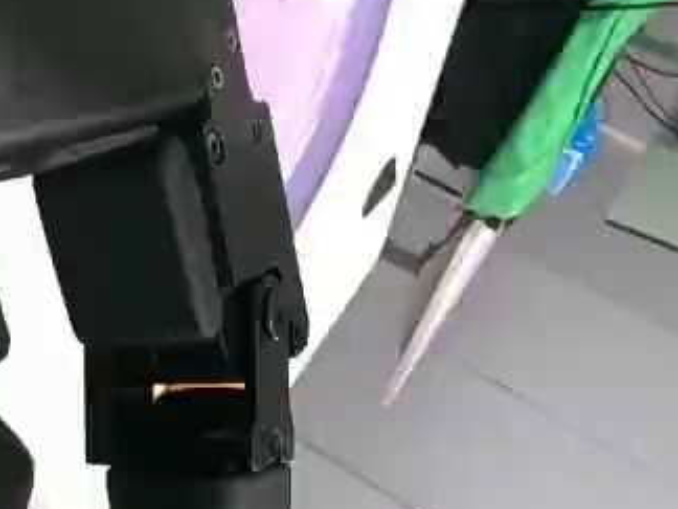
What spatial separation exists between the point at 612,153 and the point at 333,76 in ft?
7.107

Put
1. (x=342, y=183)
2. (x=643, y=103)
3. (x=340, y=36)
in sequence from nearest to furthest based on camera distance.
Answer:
(x=340, y=36) → (x=342, y=183) → (x=643, y=103)

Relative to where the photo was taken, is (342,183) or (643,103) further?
(643,103)

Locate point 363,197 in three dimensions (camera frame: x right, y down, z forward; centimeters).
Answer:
(1.8, -4.5, 68.4)

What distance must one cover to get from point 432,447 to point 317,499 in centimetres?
29.0

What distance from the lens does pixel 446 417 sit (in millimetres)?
1940

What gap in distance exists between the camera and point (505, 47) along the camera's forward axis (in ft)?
3.072

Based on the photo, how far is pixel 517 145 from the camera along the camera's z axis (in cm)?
101.7

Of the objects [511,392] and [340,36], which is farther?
[511,392]

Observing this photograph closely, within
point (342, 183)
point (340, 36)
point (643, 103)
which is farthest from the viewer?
point (643, 103)

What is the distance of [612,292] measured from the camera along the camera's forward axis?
84.78 inches

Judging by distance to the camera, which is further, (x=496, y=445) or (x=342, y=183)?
(x=496, y=445)

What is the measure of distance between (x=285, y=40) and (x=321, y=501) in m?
1.599

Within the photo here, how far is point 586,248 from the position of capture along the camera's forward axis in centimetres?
222.9

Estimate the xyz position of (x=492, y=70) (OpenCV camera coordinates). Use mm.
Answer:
(167, -203, 966)

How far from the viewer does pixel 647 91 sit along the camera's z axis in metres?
1.611

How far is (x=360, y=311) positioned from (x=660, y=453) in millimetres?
748

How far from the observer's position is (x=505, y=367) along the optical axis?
2.022 m

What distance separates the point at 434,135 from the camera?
1078 mm

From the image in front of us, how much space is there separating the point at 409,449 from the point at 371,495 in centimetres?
14.2

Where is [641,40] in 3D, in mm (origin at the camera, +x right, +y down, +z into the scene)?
(523, -372, 1562)

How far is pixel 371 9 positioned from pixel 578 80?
2.023 feet

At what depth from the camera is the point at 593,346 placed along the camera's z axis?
81.20 inches
